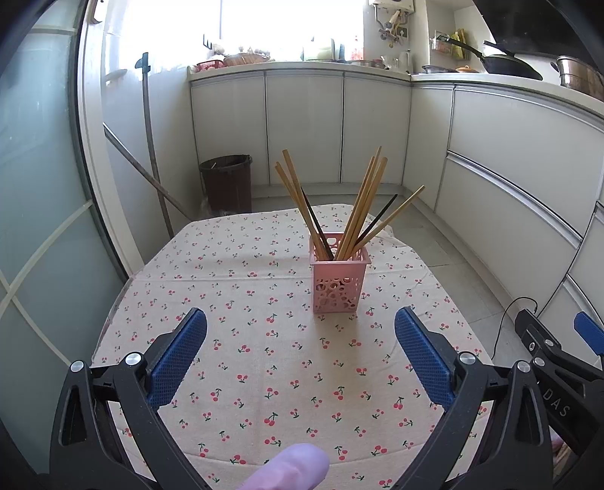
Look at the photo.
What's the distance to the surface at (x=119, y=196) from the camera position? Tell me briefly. Roughly 51.3 cm.
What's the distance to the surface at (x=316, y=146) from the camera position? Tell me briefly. Roughly 117.8 cm.
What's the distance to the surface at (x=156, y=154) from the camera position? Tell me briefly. Roughly 71.5 cm.
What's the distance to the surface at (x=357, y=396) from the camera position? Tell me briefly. Roughly 23.2 cm.
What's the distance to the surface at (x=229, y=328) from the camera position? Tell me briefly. Roughly 31.9 cm.
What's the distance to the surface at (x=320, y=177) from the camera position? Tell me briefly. Roughly 129.0 cm.
